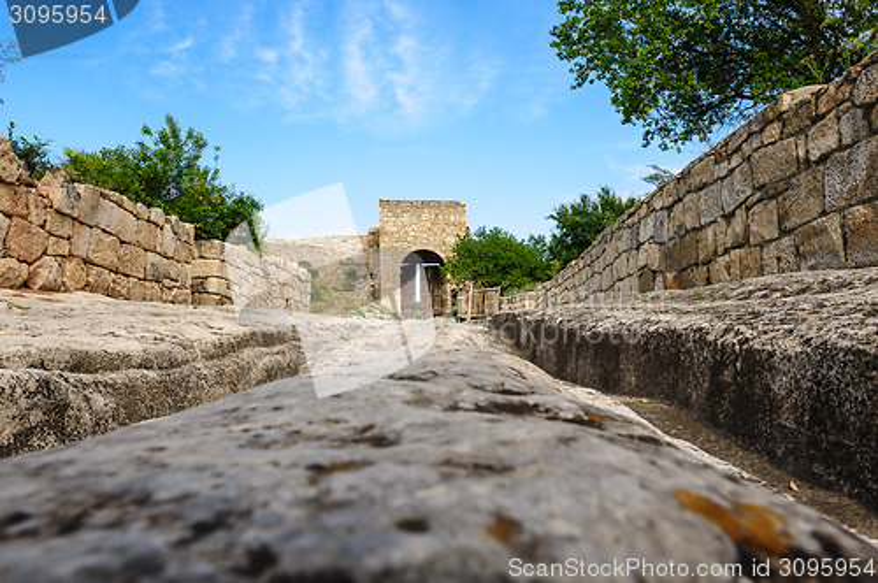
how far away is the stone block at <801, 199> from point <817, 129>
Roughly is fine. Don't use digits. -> fifty-six centimetres
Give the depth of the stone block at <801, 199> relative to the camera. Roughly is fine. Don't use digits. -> four hundred ninety-one centimetres
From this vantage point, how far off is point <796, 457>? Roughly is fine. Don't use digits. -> two hundred seventy-two centimetres
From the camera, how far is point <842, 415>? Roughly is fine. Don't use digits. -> two hundred sixty-four centimetres
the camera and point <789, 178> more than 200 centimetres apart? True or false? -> true
